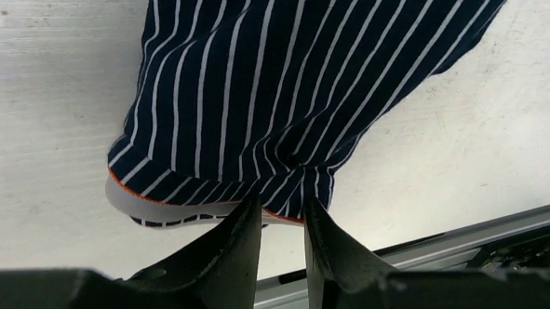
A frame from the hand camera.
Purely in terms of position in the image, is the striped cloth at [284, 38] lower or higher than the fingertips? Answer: The striped cloth at [284, 38] is higher in the image.
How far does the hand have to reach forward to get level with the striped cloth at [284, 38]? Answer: 0.8 cm ahead.
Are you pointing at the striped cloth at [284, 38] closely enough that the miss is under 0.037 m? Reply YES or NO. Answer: NO
